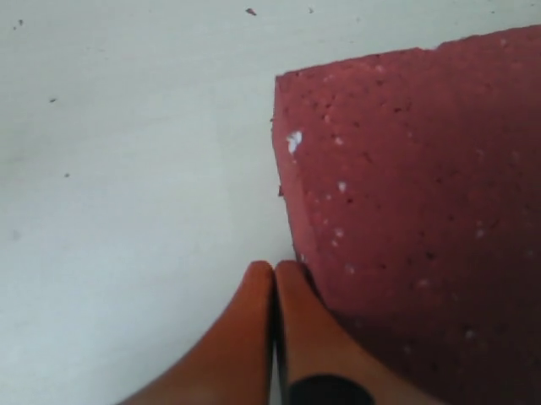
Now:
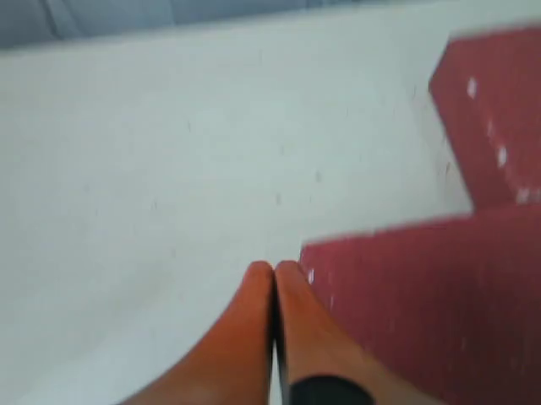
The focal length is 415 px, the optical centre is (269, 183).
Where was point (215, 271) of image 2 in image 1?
[142, 165]
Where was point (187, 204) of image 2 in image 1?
[88, 46]
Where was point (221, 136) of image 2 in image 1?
out of view
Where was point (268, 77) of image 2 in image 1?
out of view
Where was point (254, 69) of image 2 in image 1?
out of view
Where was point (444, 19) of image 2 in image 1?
out of view
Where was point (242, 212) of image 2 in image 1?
[190, 62]
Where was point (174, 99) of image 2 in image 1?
out of view
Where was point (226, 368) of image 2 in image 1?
on the gripper
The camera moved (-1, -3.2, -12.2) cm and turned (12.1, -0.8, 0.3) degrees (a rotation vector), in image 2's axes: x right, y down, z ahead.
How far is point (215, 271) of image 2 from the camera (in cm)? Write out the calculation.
In image 1: (142, 165)
Lens distortion: small
With the camera's turn undone = (142, 165) rotated by (-12.1, 0.8, -0.3) degrees = (147, 254)
Disparity in x = 147 - 215 = -68 px
Pixels from centre = 147 - 269 = -122 px
Depth = (focal length · move right - pixels from centre · move ahead) / disparity = (415 · (-1) - (-122) · (-12.2)) / (-68) = (-415 - 1488.4) / (-68) = -1903.4 / (-68) = 28.0 cm
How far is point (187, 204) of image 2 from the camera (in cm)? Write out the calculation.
In image 1: (88, 46)
Lens distortion: small
With the camera's turn undone = (88, 46) rotated by (-12.1, 0.8, -0.3) degrees = (102, 140)
Disparity in x = 102 - 187 = -85 px
Pixels from centre = 102 - 269 = -167 px
Depth = (focal length · move right - pixels from centre · move ahead) / disparity = (415 · (-1) - (-167) · (-12.2)) / (-85) = (-415 - 2037.4) / (-85) = -2452.4 / (-85) = 28.9 cm
